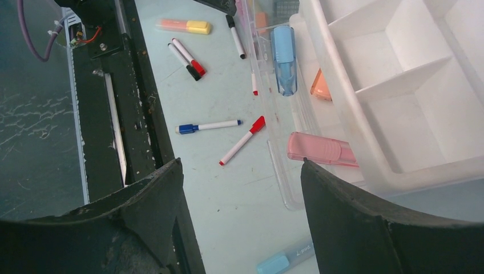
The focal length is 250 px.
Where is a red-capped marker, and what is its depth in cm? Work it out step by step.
Position in the image: (259, 124)
Opposite edges: (219, 164), (264, 119)
Size in the image = sqrt((264 - 219)^2 + (164 - 119)^2) = 64 px
Real size ≈ 10.3 cm
Distance from the camera = focal length * real size / size in the image = 250 * 10.3 / 64 = 40.2 cm
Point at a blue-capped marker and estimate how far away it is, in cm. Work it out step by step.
Position in the image: (189, 128)
Opposite edges: (175, 130), (241, 121)
Size in the image = sqrt((241 - 175)^2 + (130 - 121)^2) = 67 px
Real size ≈ 11.2 cm
Distance from the camera = focal length * real size / size in the image = 250 * 11.2 / 67 = 41.8 cm
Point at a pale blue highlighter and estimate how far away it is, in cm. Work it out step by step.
Position in the image: (283, 32)
Opposite edges: (274, 62), (295, 60)
Size in the image = sqrt((295 - 274)^2 + (62 - 60)^2) = 21 px
Real size ≈ 2.3 cm
Distance from the camera = focal length * real size / size in the image = 250 * 2.3 / 21 = 27.4 cm
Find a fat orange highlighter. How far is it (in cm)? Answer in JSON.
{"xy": [194, 27], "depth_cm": 47.7}
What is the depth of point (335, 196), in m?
0.093
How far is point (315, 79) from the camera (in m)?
0.262
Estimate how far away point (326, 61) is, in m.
0.195
